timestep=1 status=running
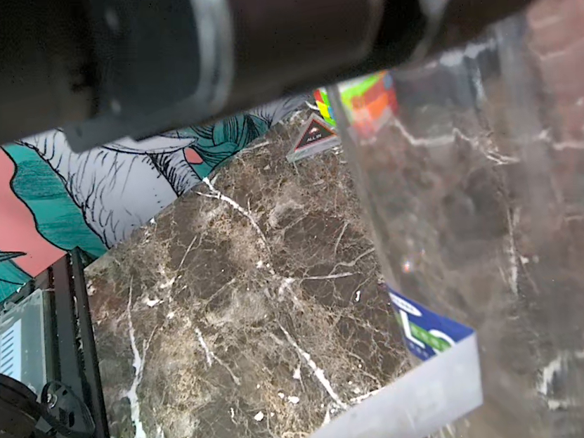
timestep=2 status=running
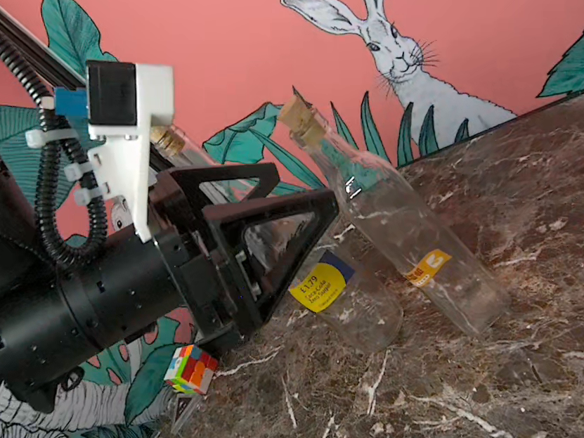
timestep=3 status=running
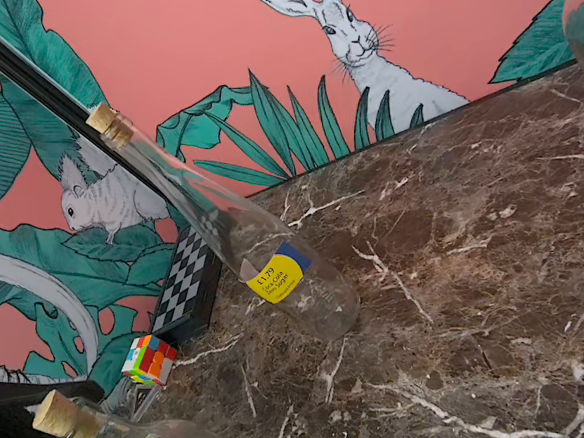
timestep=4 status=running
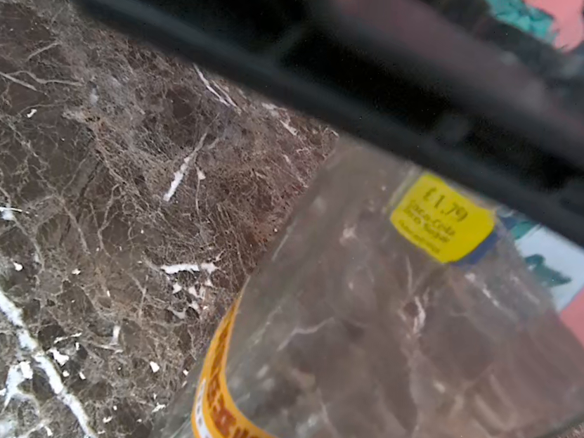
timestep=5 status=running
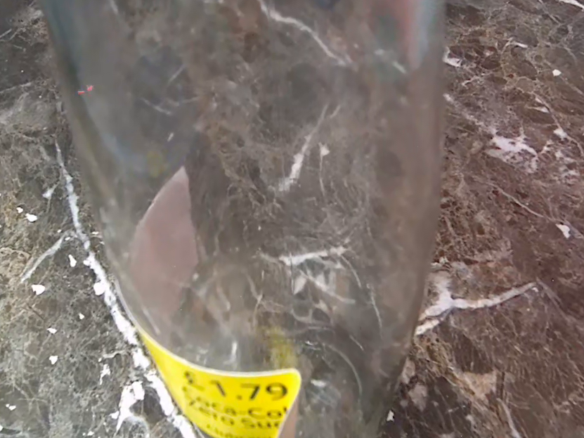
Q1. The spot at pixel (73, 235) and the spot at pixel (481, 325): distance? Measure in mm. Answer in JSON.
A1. {"value_mm": 234}

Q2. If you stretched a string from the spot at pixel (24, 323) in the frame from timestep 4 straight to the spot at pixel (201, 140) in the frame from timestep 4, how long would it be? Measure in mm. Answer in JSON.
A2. {"value_mm": 194}

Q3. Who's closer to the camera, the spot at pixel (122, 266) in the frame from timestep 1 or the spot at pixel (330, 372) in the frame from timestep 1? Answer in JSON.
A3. {"value": "spot at pixel (330, 372) in the frame from timestep 1"}

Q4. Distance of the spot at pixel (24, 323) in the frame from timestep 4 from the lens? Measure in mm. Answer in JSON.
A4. {"value_mm": 245}

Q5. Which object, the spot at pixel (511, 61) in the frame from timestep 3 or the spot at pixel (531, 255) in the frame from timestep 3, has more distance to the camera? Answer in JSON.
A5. {"value": "spot at pixel (511, 61) in the frame from timestep 3"}

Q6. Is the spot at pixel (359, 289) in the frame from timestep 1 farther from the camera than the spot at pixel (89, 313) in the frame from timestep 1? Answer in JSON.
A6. {"value": false}

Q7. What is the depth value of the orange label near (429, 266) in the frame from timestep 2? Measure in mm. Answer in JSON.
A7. {"value_mm": 410}

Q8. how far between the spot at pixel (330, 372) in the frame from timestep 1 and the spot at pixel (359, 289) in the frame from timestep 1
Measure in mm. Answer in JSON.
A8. {"value_mm": 72}

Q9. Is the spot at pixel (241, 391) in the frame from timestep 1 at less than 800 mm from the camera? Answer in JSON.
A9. {"value": true}

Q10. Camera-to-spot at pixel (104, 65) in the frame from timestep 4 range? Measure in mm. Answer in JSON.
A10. {"value_mm": 382}

